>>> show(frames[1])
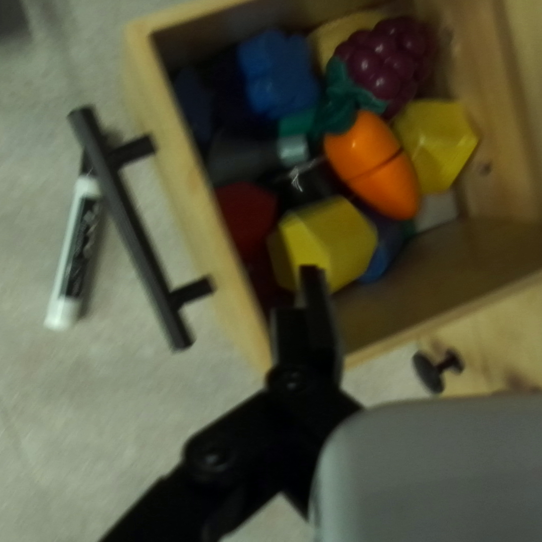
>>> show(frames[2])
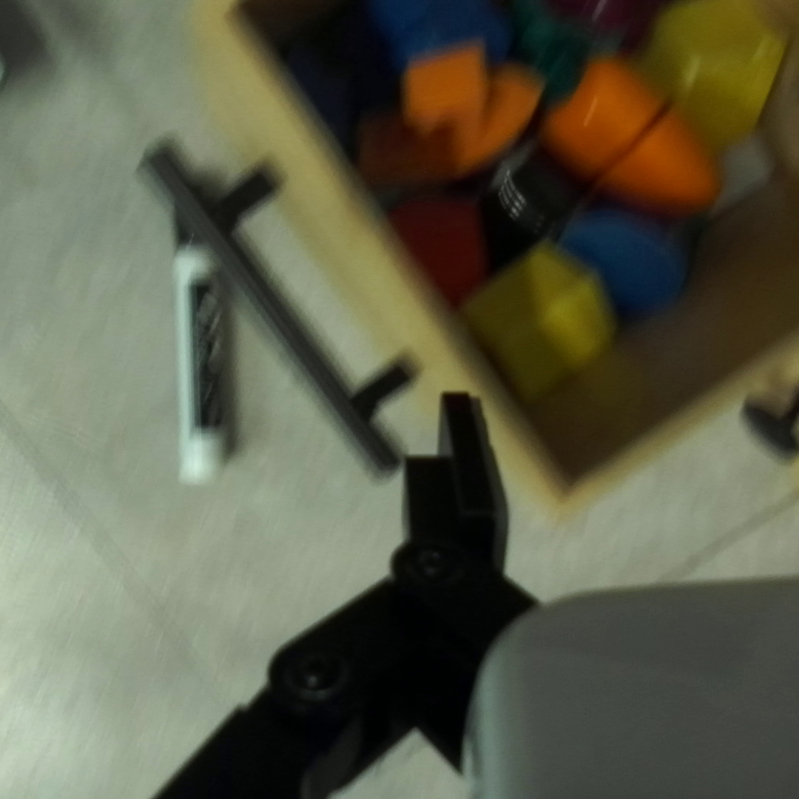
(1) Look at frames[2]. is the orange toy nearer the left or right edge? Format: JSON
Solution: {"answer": "right"}
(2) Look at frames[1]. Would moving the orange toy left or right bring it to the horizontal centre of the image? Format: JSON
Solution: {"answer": "left"}
